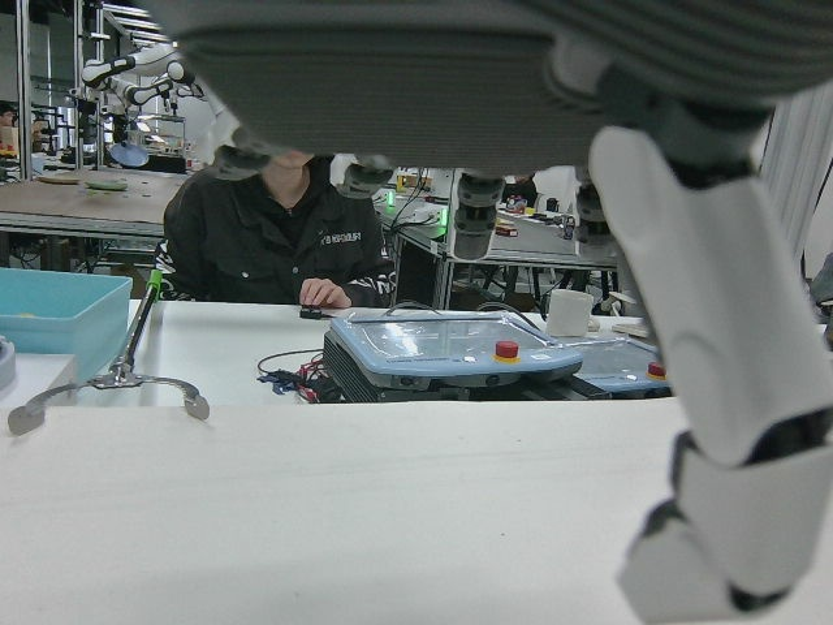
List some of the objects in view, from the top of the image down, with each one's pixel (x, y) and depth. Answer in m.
- white mug: [569, 310], 1.247 m
- small black device: [306, 311], 1.206 m
- light blue plastic bin: [82, 315], 0.728 m

